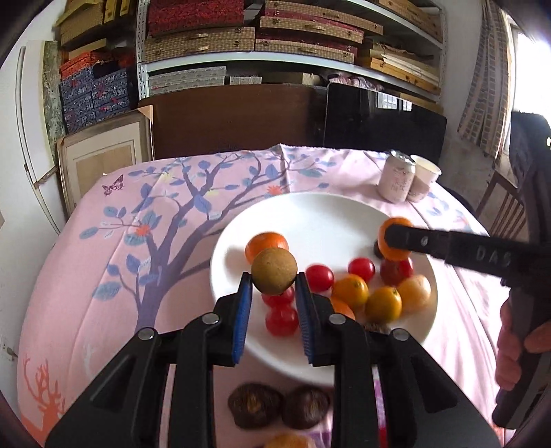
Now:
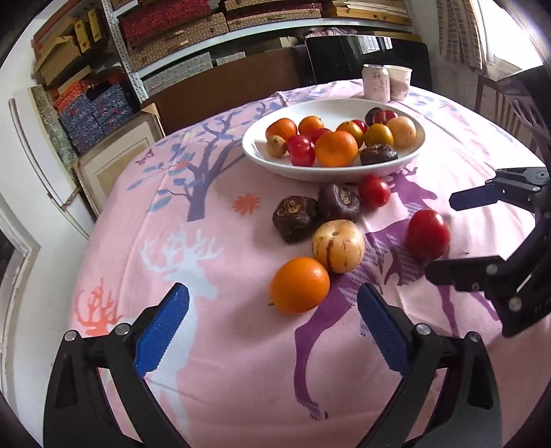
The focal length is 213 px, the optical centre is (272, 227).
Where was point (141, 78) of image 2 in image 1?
[148, 73]
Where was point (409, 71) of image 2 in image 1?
[436, 173]
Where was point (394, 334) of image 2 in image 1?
on the gripper
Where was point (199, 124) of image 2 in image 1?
[182, 163]
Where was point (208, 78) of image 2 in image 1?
[215, 95]
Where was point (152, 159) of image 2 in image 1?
[118, 195]
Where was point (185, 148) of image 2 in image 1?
[153, 200]
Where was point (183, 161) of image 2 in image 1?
[145, 224]
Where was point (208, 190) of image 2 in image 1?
[161, 303]
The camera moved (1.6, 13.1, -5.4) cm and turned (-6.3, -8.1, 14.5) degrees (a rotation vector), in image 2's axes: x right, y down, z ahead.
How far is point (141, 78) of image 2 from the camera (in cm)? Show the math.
Same point in image 1: (148, 73)
Lens distortion: too large to triangulate
Depth ≈ 76.5 cm
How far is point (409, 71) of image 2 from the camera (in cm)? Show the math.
Same point in image 1: (436, 173)
Lens distortion: too large to triangulate
Depth ≈ 30.7 cm
